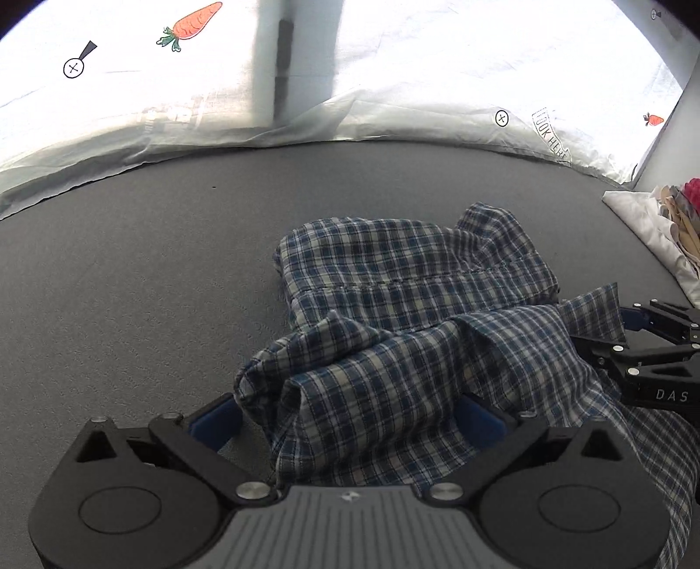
Operator: Are the camera and the dark grey table at pixel 131,263 more than 100 millimetres apart? Reply YES or NO.
Robot: YES.
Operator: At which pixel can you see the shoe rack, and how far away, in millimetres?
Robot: No shoe rack in view, so I can't say.
Operator: Can you tell how far the blue plaid shirt at pixel 407,315 is from the camera? I need it in millimetres.
Robot: About 161 millimetres.
Operator: Taking depth into account, what's the distance between pixel 147,259 and pixel 359,226? I need it in millimetres.
Robot: Approximately 152 millimetres.
